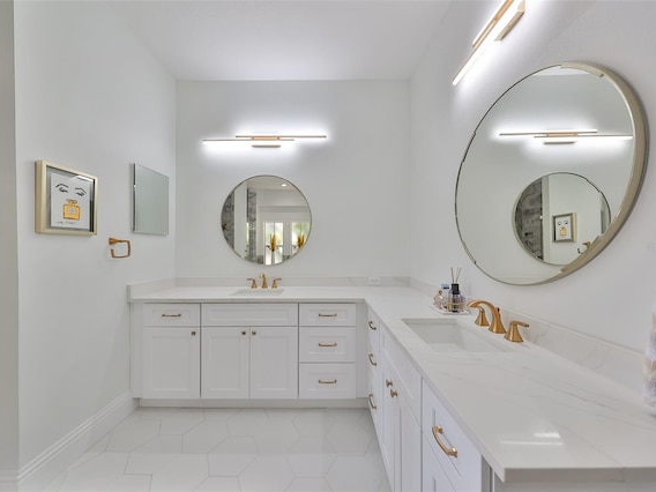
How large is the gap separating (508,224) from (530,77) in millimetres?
598

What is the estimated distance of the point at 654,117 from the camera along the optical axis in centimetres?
87

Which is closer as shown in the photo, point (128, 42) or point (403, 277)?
point (128, 42)

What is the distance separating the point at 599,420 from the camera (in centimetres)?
74

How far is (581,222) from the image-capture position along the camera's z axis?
1072 millimetres

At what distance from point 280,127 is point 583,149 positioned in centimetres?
248

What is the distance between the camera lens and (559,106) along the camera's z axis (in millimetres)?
1151

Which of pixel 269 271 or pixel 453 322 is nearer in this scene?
pixel 453 322

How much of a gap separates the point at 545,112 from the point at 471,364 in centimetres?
97

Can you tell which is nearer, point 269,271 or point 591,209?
point 591,209

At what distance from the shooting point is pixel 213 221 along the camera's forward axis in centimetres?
301

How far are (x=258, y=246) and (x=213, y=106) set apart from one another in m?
1.41

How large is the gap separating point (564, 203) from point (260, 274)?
241 cm

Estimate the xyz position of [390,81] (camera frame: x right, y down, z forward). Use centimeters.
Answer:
(60, -158, 304)

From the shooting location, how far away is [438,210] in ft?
7.71

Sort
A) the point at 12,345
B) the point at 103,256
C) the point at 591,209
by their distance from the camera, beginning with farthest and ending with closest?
1. the point at 103,256
2. the point at 12,345
3. the point at 591,209

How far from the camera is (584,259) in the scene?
105 centimetres

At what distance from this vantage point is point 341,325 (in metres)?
2.40

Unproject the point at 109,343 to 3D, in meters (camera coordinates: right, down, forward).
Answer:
(-1.47, 0.66, 2.07)

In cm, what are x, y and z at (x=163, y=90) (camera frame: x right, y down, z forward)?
(-148, -139, 277)

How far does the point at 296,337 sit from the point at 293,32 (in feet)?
7.48

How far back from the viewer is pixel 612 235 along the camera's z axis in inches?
37.9

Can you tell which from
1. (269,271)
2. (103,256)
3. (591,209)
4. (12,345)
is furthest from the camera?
(269,271)
